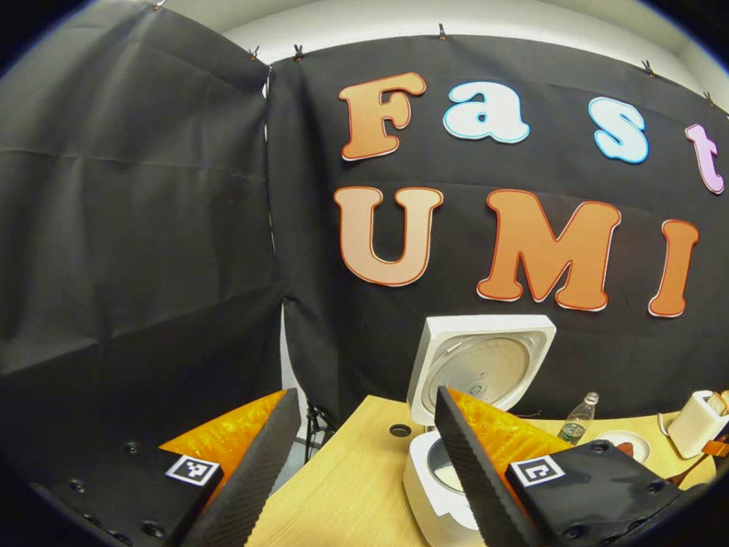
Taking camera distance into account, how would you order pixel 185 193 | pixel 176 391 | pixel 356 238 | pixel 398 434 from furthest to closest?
pixel 356 238 → pixel 398 434 → pixel 185 193 → pixel 176 391

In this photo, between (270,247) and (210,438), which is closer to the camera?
(210,438)

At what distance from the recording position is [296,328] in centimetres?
101.7

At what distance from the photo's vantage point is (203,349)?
63.4 cm

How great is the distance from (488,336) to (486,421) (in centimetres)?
32.8

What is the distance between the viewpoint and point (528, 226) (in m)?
0.64

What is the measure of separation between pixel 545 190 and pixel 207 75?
3.367ft

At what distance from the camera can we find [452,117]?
0.68 metres

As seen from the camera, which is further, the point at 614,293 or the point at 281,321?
the point at 281,321

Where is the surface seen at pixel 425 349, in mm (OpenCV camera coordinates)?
(86, 123, 398)

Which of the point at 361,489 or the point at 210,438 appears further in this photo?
the point at 361,489

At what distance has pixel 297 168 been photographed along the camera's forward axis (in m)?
0.93

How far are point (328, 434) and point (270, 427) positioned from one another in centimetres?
130.0

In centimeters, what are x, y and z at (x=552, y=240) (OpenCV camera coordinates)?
(46.5, -9.3, 61.4)

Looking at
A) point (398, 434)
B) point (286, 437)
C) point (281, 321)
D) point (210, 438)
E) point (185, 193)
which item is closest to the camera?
point (210, 438)

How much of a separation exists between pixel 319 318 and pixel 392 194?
1.791 ft

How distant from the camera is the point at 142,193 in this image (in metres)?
0.48

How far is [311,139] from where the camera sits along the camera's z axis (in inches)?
35.77

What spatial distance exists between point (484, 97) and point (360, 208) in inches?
20.81

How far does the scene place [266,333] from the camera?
911 millimetres

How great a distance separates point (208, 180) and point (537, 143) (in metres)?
0.88

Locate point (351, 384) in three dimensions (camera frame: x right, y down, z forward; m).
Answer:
(-0.051, 0.494, 1.074)

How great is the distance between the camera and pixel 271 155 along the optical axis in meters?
0.92
